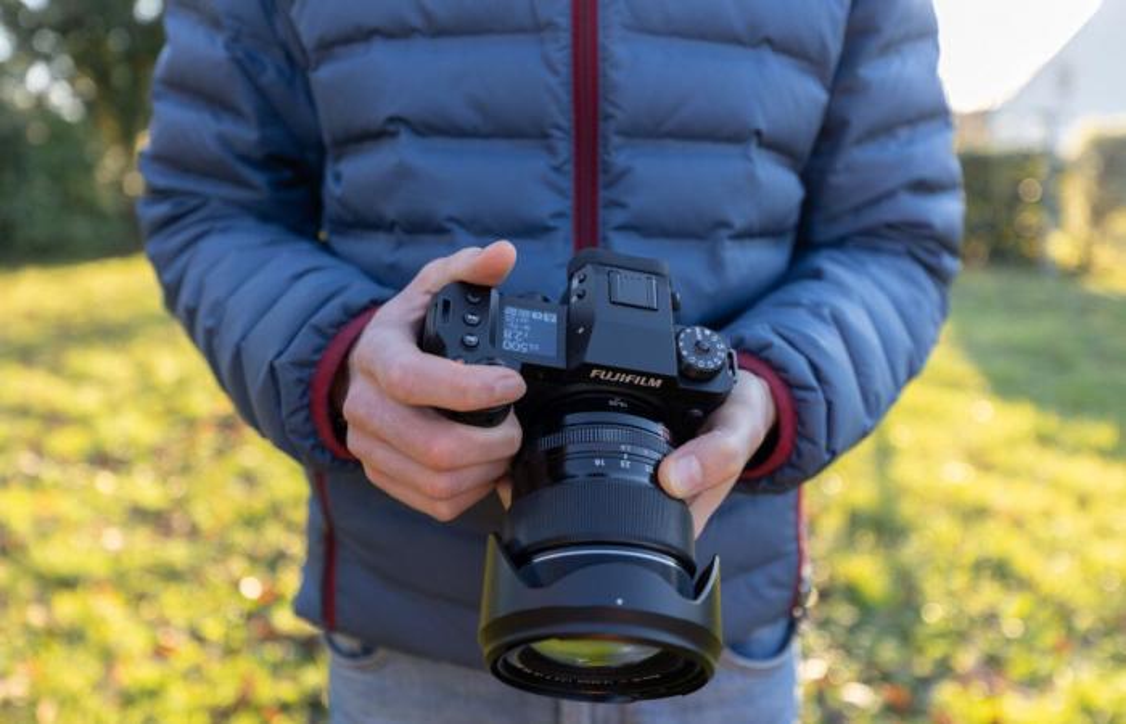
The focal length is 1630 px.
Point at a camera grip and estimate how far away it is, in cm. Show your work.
Position in the image: (464, 340)
Edges: (454, 282), (480, 427)
Apparent size = sqrt((480 - 454)^2 + (427 - 282)^2) = 147 px
Physical size: about 6.2 cm
Depth = focal length * physical size / apparent size = 1630 * 6.2 / 147 = 68.7 cm
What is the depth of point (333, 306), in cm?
77.0
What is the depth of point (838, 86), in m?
0.86
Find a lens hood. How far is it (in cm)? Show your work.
Position in the image: (597, 618)
Edges: (481, 612), (719, 637)
Apparent size = sqrt((719 - 481)^2 + (637 - 612)^2) = 239 px
Physical size: about 9.5 cm
Depth = focal length * physical size / apparent size = 1630 * 9.5 / 239 = 64.8 cm
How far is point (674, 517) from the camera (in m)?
0.68
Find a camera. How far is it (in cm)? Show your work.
Position in the image: (594, 481)
Edges: (578, 256), (610, 700)
Apparent size = sqrt((610 - 578)^2 + (700 - 256)^2) = 445 px
Physical size: about 18.7 cm
Depth = focal length * physical size / apparent size = 1630 * 18.7 / 445 = 68.5 cm
